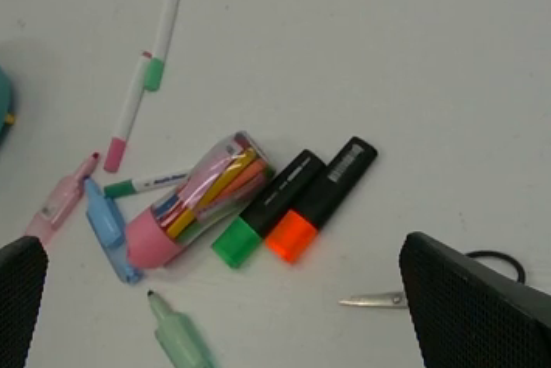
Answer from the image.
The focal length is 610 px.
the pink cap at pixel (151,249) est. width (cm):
4.0
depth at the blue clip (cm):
51.9
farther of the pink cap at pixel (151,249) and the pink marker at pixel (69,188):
pink marker
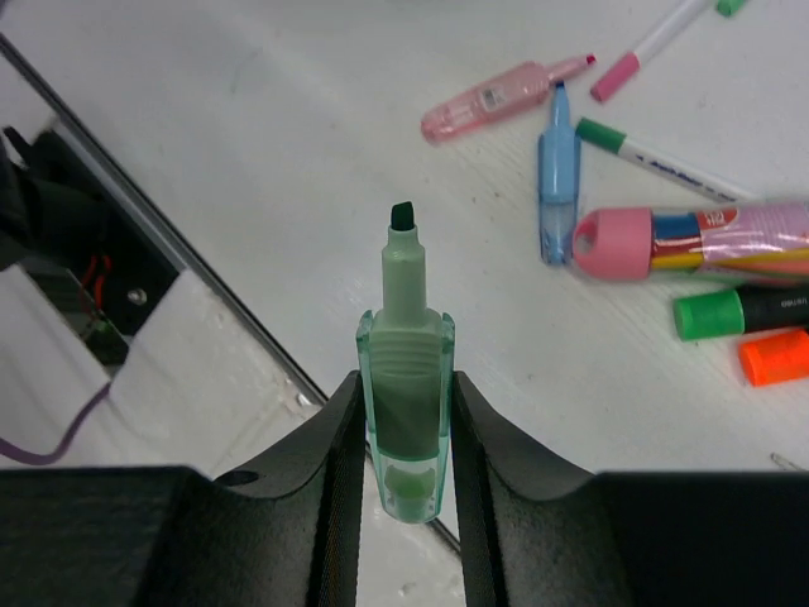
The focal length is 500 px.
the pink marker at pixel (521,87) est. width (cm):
2.6
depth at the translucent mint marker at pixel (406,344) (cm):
12.4
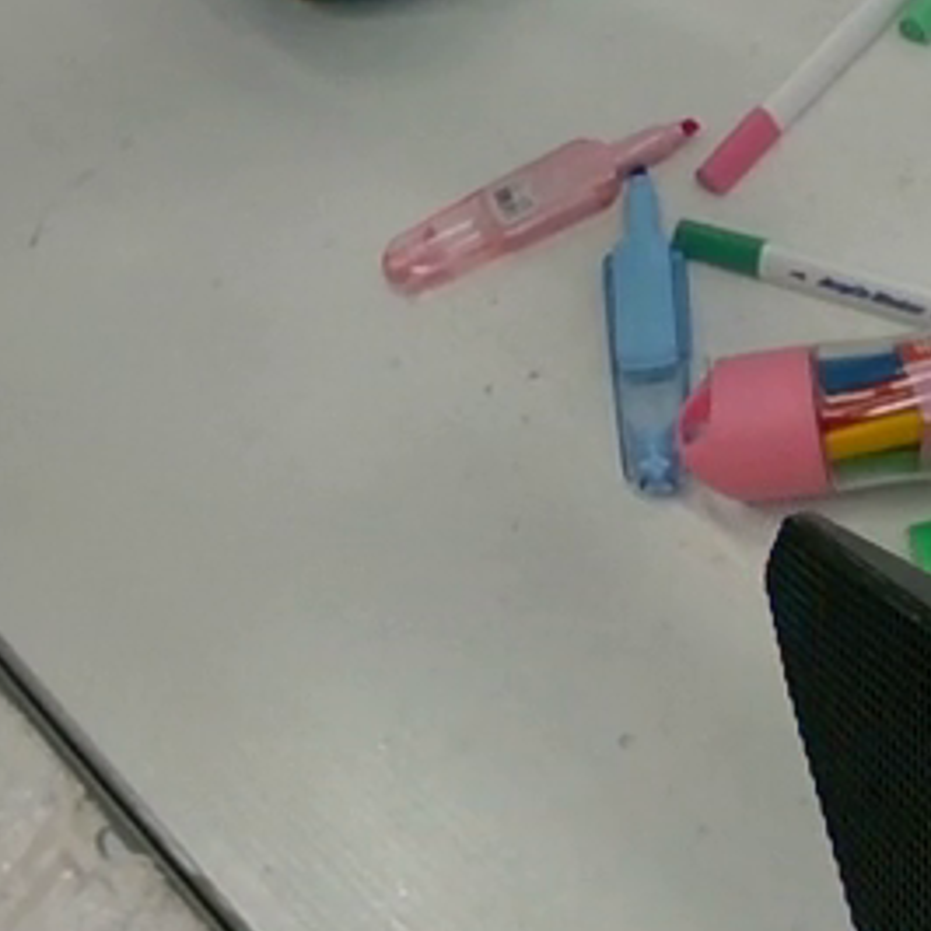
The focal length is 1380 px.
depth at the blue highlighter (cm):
43.8
